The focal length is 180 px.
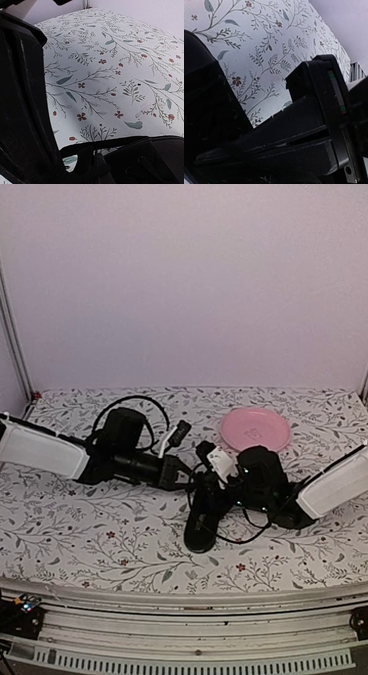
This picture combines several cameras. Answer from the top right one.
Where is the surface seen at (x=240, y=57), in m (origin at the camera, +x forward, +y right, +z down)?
(0.246, -0.048, -0.048)

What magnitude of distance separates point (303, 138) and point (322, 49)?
39.2 cm

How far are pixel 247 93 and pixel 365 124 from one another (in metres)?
0.181

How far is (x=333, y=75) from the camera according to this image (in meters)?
0.117

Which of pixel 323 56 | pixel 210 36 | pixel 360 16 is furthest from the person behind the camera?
pixel 360 16

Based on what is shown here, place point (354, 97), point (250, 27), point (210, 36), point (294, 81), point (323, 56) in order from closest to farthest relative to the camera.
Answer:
point (354, 97), point (323, 56), point (294, 81), point (210, 36), point (250, 27)

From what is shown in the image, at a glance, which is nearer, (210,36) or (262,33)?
(210,36)

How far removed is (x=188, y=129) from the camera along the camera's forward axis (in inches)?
5.08

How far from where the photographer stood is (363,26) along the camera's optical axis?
1.841 feet

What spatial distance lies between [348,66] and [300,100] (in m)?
0.515

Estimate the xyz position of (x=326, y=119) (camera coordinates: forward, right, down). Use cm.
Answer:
(10.2, 2.9, 1.6)

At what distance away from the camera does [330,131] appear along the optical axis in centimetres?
10.0

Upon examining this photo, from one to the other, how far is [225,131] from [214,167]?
45 millimetres

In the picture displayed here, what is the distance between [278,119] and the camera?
10.2 centimetres

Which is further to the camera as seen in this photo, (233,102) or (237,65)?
(237,65)

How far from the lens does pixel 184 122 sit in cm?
12.9

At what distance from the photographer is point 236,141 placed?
0.099 m

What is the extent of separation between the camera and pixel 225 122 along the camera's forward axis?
0.458 feet

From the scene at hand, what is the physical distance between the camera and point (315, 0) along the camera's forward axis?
562 millimetres

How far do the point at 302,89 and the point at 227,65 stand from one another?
0.428 ft

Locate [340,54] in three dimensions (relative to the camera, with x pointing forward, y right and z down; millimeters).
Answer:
(541, 201, -116)

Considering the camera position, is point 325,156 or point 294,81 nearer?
point 325,156

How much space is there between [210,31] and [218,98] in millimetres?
121
